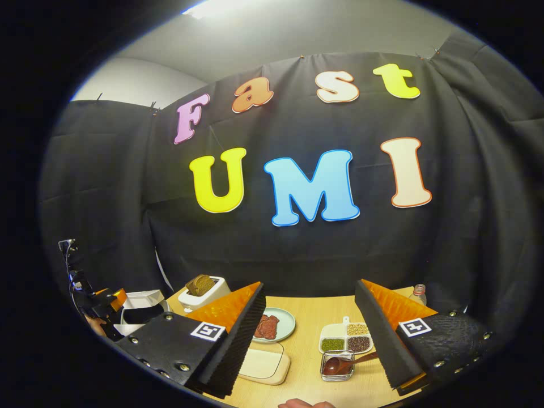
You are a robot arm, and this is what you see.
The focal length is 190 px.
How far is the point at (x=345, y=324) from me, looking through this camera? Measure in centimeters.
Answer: 41.9 cm
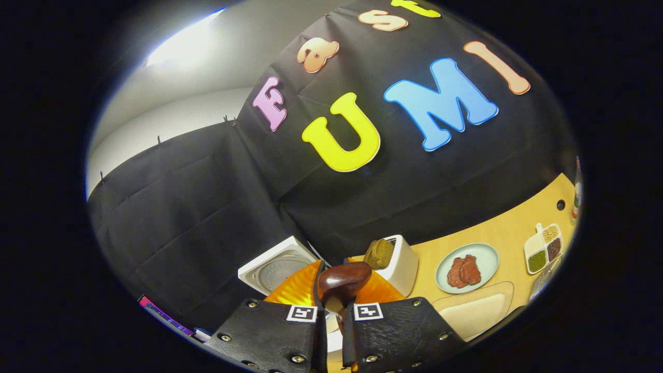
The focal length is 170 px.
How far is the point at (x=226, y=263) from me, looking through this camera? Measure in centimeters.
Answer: 69.1 cm
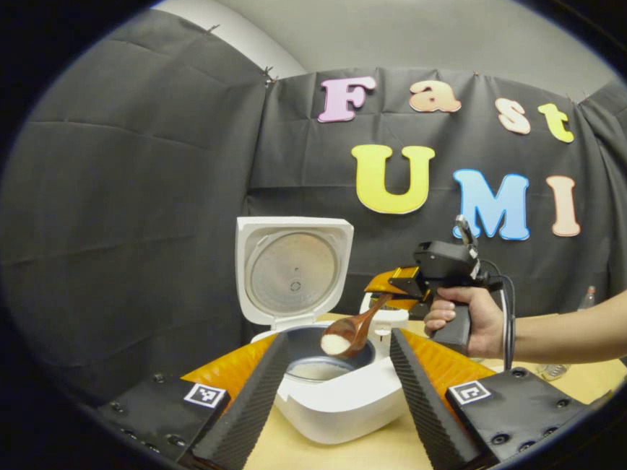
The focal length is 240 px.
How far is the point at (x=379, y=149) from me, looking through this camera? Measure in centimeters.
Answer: 90.6 cm
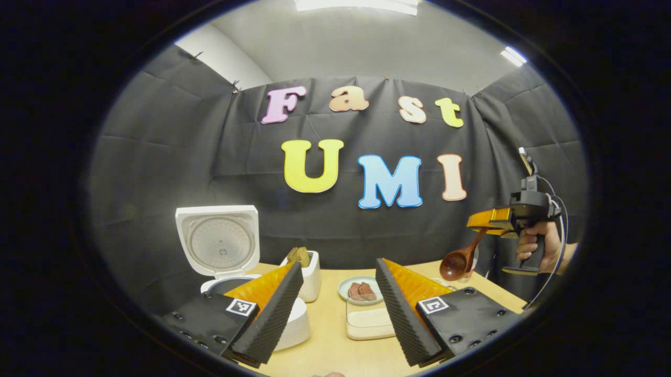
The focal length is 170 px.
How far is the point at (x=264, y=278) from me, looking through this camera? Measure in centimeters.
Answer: 10.4 cm
